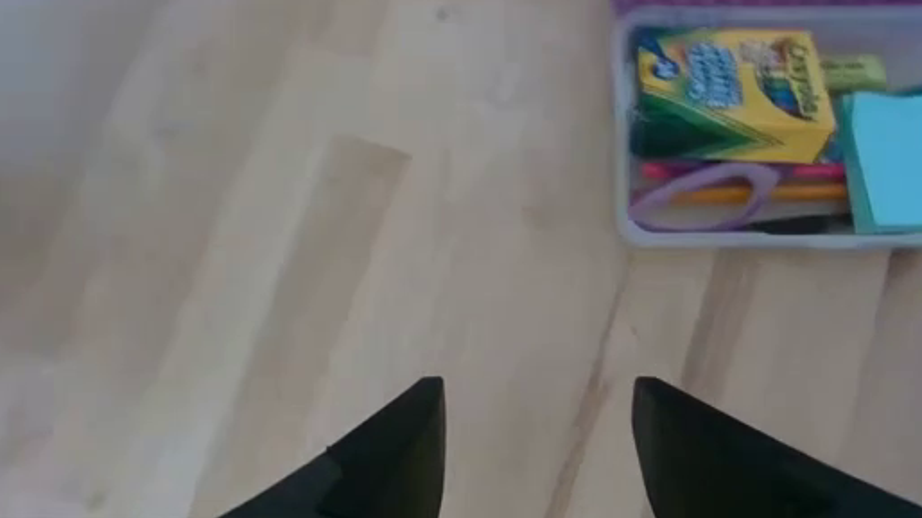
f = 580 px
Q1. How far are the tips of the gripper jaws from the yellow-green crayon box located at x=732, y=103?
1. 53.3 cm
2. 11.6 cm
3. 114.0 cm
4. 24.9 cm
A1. 4

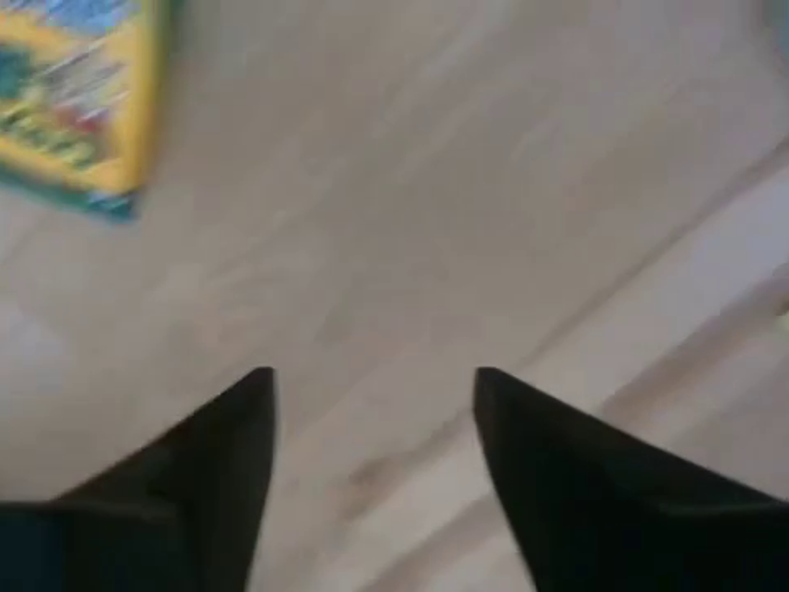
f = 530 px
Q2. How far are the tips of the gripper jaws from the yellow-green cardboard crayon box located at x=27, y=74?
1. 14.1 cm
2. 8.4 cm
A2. 1

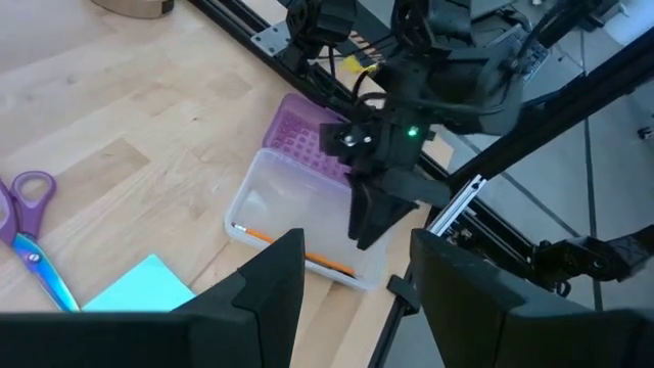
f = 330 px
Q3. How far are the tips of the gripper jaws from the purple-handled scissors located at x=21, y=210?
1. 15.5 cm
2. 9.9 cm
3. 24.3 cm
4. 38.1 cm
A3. 4

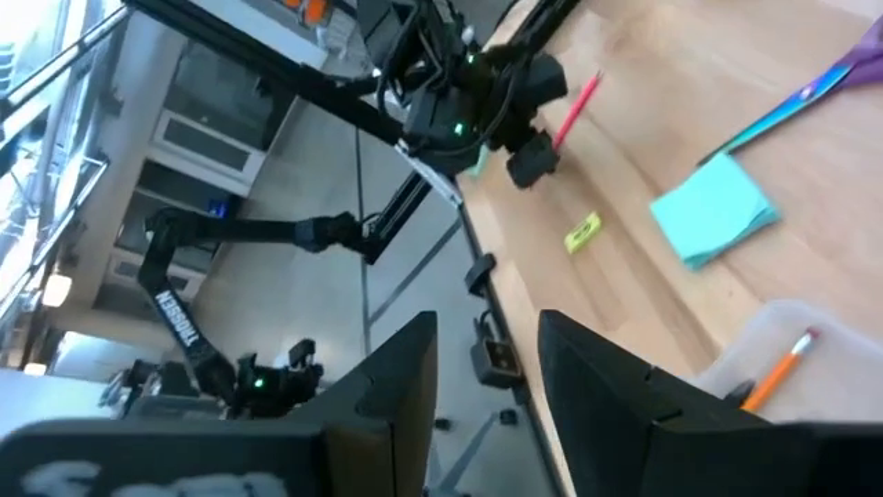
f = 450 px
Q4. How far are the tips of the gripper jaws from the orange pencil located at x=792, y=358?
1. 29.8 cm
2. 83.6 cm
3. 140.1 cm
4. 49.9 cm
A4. 1

